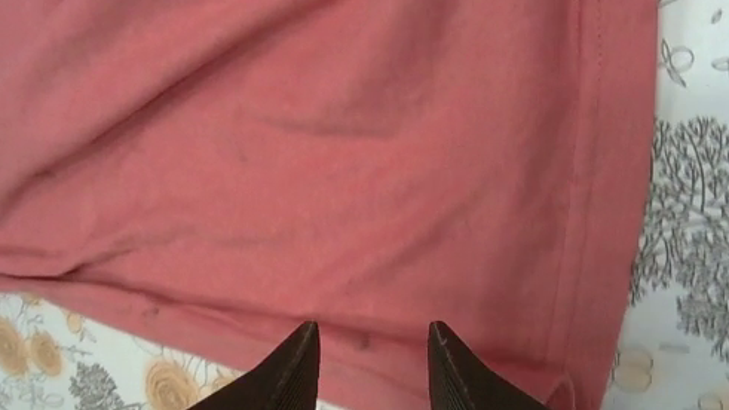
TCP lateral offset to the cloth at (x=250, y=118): 5cm left.
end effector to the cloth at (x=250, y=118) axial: 10cm.
